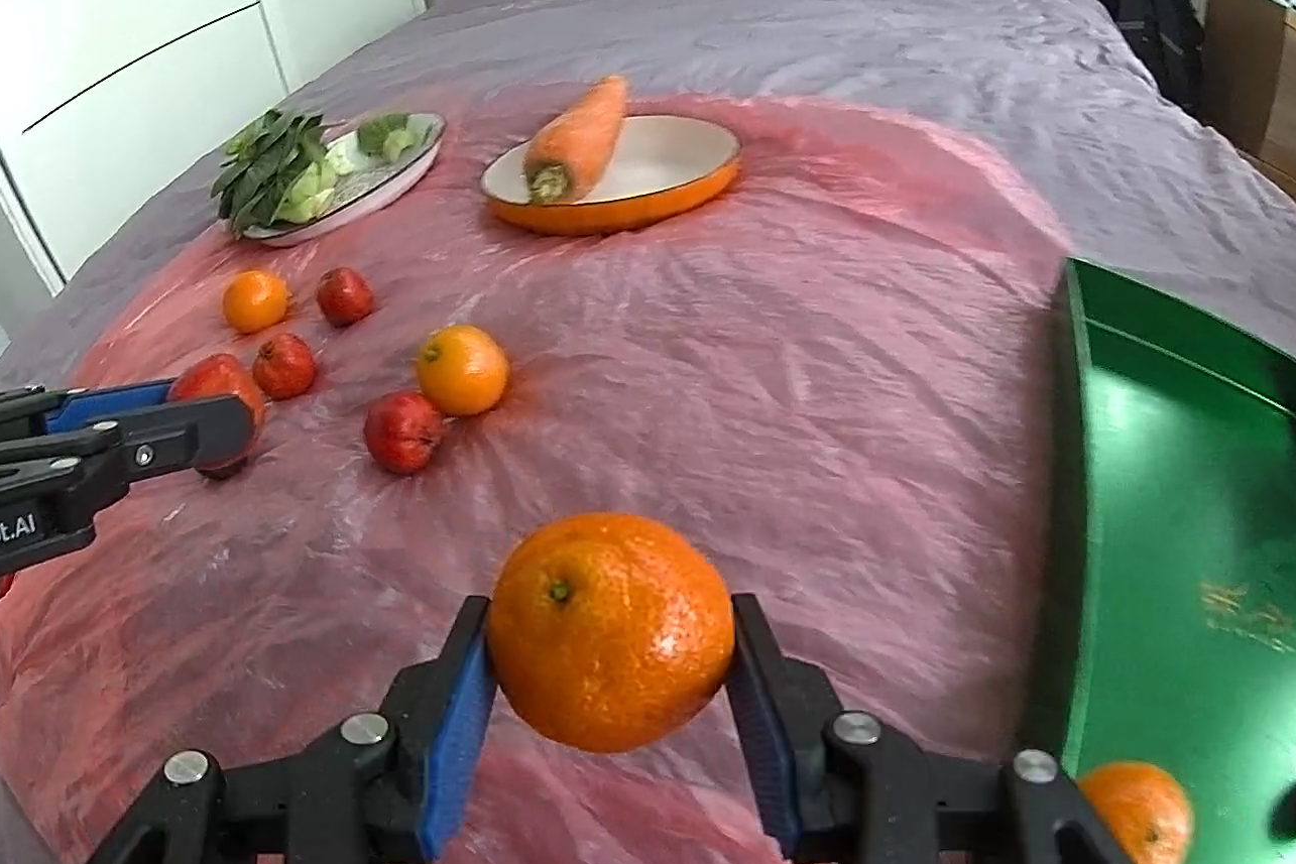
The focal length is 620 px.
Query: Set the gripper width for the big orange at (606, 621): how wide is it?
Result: 4.1 cm
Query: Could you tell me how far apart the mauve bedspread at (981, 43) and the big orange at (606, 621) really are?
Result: 93.9 cm
